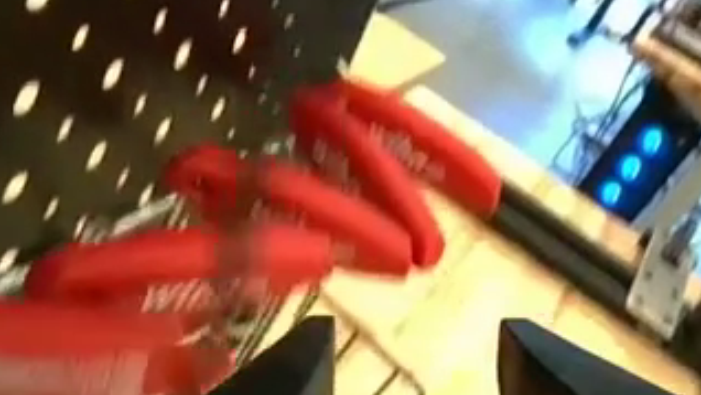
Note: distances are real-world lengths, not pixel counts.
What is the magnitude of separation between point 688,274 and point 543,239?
0.529ft

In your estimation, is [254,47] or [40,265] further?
[254,47]

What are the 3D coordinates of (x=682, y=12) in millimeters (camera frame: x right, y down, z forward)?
(1026, -571, 2216)

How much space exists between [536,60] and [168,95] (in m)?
3.57

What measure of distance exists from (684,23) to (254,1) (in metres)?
2.25

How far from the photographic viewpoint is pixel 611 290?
0.68 meters

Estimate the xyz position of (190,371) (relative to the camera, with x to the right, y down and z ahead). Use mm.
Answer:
(-34, 37, 150)

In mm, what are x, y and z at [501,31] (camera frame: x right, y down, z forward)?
(778, -848, 3701)

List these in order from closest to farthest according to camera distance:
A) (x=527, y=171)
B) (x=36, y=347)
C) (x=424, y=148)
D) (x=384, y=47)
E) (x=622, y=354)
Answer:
(x=36, y=347), (x=424, y=148), (x=622, y=354), (x=527, y=171), (x=384, y=47)

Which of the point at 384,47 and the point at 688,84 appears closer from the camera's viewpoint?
the point at 384,47

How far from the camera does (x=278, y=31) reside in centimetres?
23.5

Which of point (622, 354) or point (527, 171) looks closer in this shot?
point (622, 354)

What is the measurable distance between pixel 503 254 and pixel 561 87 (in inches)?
114.86

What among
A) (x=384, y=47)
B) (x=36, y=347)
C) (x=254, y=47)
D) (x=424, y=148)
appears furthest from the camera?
(x=384, y=47)

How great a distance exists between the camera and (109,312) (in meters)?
0.14

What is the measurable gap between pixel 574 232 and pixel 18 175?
64.5 cm

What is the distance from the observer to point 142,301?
0.504 ft

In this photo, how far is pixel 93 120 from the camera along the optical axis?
181 millimetres

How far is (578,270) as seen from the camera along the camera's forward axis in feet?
2.25

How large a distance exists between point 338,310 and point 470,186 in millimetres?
295

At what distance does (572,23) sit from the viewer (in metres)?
4.25

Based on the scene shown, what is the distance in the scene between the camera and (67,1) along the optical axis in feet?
0.49

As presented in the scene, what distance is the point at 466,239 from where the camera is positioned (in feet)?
2.24
